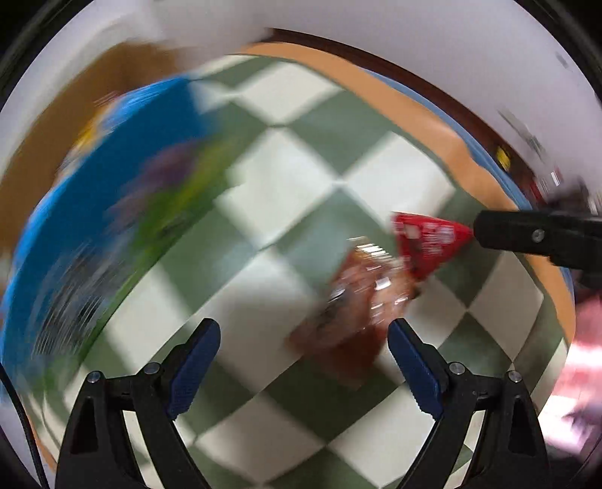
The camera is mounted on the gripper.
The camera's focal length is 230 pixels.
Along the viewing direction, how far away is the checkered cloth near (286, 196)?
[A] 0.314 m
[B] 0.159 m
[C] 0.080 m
[B] 0.159 m
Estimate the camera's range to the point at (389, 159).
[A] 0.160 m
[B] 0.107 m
[A] 0.160 m
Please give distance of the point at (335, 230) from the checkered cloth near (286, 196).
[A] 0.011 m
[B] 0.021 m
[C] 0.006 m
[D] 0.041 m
[D] 0.041 m
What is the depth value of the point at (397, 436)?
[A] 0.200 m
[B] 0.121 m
[B] 0.121 m
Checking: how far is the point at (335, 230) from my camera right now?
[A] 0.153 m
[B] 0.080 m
[A] 0.153 m
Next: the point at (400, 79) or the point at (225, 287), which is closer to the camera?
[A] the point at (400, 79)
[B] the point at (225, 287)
[B] the point at (225, 287)
